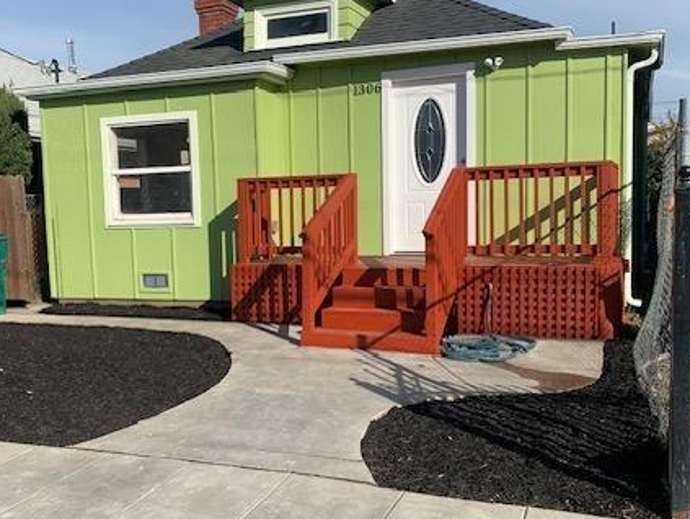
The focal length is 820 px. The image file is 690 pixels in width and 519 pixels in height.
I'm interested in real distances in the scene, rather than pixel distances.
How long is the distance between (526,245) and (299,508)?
5.05 meters

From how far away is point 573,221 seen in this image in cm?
843

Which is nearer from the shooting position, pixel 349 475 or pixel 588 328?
pixel 349 475

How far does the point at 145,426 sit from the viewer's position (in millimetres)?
5288

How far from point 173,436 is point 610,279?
4.47 meters

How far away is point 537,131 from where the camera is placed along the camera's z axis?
901 cm

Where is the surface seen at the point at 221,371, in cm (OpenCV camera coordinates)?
(-104, 94, 679)

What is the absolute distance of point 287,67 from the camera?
32.5ft

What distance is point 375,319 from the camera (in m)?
7.71

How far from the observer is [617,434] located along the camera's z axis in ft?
16.0

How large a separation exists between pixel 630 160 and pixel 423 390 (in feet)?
14.0

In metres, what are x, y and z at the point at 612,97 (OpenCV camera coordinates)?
(2.73, -1.66, 8.72)

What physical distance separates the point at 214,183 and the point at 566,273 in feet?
14.0

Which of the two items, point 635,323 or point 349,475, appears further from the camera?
point 635,323

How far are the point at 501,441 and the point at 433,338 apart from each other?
99.9 inches

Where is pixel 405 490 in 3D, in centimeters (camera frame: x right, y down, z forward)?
(31, 117, 417)

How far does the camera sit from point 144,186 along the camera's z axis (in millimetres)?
10446

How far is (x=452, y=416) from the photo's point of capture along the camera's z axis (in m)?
5.26

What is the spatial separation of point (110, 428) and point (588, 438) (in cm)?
298

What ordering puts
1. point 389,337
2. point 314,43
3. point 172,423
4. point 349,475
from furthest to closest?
point 314,43 → point 389,337 → point 172,423 → point 349,475

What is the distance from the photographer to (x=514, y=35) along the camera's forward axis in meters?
8.75

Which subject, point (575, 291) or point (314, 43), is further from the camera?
point (314, 43)

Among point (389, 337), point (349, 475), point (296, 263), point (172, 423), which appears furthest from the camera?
point (296, 263)
